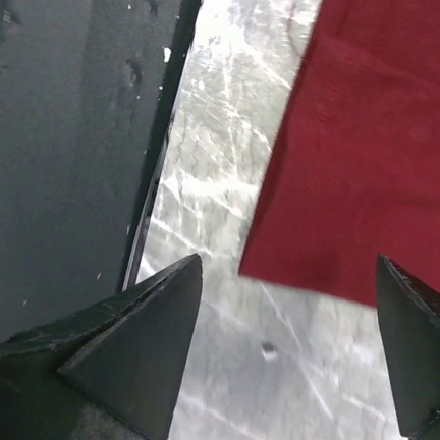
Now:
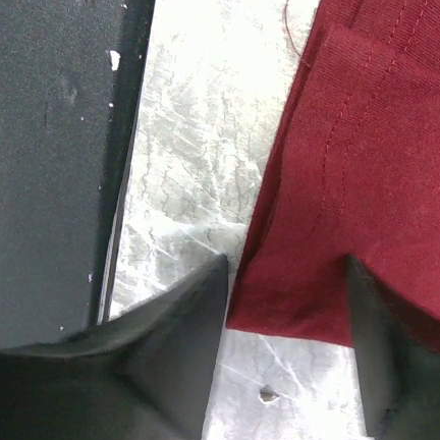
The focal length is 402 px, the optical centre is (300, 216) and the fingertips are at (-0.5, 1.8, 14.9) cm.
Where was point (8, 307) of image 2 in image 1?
[58, 254]
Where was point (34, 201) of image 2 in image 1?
[92, 162]
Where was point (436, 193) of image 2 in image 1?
[404, 162]
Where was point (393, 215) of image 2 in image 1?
[371, 179]
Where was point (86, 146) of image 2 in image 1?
[138, 118]
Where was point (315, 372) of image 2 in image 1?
[311, 327]
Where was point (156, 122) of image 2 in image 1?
[192, 102]
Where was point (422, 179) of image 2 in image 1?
[392, 151]
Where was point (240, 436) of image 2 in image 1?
[243, 393]
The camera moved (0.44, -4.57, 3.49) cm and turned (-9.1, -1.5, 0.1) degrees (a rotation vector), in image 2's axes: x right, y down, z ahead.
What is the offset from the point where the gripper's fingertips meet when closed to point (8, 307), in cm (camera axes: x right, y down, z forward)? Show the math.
Same point in image 1: (58, 254)
Lens distortion: small
Corrected for the turn = (58, 254) rotated by (9.1, 1.5, -0.1) degrees = (73, 190)
Shift in y = 190 - 307 = -117 px
Pixels from centre = 190 - 216 = -26 px
Depth = (focal length * move down - pixels from centre * move ahead) / shift = (402 * (-4.57) - (-26) * 3.49) / (-117) = (-1837.14 - (-90.74)) / (-117) = -1746.4 / (-117) = 14.9 cm
Right of the camera ~ -11.0 cm
Down from the camera ~ 3.5 cm
Offset = (right, down, depth) - fingertips = (-11.0, 3.5, 14.9) - (-0.5, 1.8, 14.9) = (-10.5, 1.7, 0.0) cm
Between the fingers? no
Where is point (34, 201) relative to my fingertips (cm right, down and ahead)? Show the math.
Same point in image 1: (92, 162)
Lens distortion: small
Corrected for the turn = (92, 162) rotated by (9.1, 1.5, -0.1) degrees = (98, 97)
Shift in y = 97 - 201 = -104 px
Pixels from centre = 97 - 216 = -119 px
Depth = (focal length * move down - pixels from centre * move ahead) / shift = (402 * (-4.57) - (-119) * 3.49) / (-104) = (-1837.14 - (-415.31)) / (-104) = -1421.83 / (-104) = 13.7 cm
Right of the camera = (x - centre x) * depth / focal length = (34 - 300) * 13.7 / 402 = -9.1 cm
Down from the camera = (y - centre y) * depth / focal length = (201 - 216) * 13.7 / 402 = -0.5 cm
Offset = (right, down, depth) - fingertips = (-9.1, -0.5, 13.7) - (-0.5, 1.8, 14.9) = (-8.6, -2.3, -1.2) cm
Between the fingers? no
